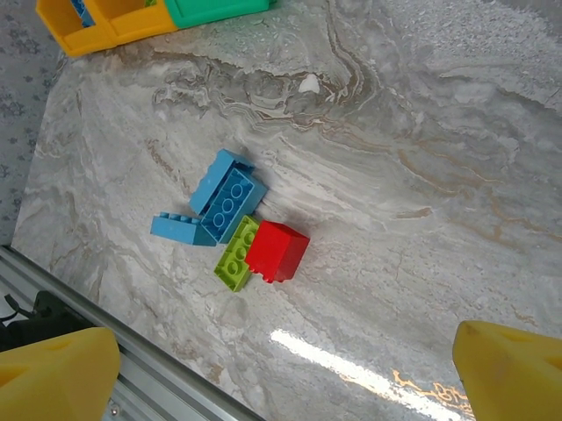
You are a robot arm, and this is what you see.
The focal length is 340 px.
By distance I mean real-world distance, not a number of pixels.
Input: What distance separates the spot at pixel <335, 74> from the spot at pixel <285, 263>? Tell me briefly.
Output: They're about 0.166m apart.
Input: What is the depth value of the spot at pixel <285, 263>? Tell me briefly.
Output: It's about 0.270m away.
Input: distance the spot at pixel <216, 266> and the spot at pixel <351, 203>
Tell me briefly.
Output: I get 0.138m.
